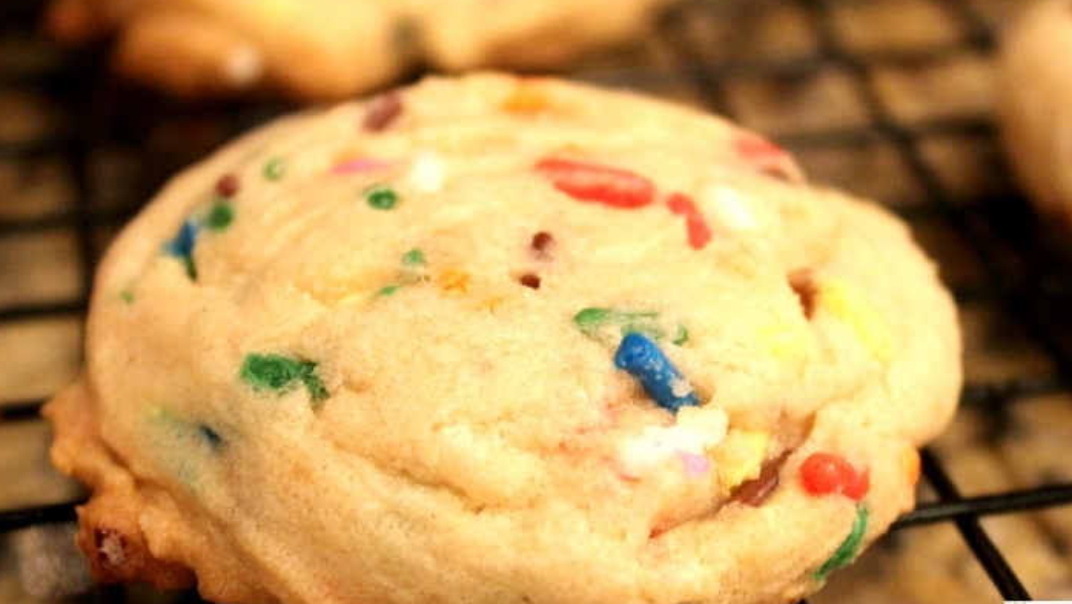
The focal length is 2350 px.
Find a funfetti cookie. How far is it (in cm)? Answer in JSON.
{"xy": [502, 372], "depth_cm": 13.7}
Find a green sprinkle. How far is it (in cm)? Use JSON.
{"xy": [627, 325], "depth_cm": 14.0}
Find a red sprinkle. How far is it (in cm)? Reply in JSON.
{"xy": [596, 183], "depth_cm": 15.2}
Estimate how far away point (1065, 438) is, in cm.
17.3
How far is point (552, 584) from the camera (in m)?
0.13
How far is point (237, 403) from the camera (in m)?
0.14
